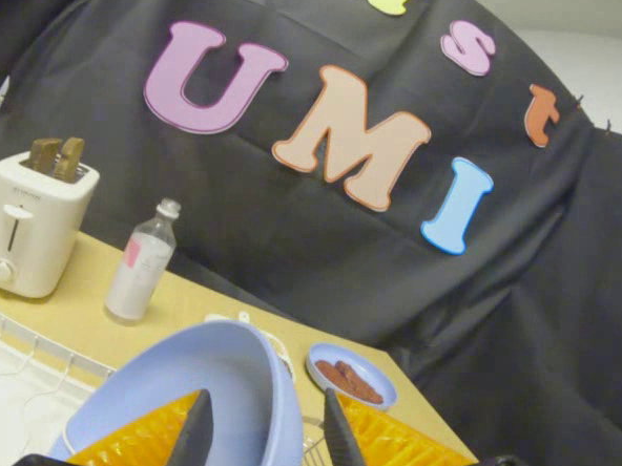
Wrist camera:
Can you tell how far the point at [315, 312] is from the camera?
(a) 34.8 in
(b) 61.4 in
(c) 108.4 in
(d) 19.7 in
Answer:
(a)
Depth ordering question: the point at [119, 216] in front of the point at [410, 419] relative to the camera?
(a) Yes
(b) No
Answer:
(b)
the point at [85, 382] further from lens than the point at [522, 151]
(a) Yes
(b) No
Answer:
(b)
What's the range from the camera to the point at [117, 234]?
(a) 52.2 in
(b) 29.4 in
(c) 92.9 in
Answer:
(b)
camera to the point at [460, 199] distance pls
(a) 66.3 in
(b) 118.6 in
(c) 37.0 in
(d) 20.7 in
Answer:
(c)
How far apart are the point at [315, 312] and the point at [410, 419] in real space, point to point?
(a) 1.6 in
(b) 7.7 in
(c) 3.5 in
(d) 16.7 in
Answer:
(d)
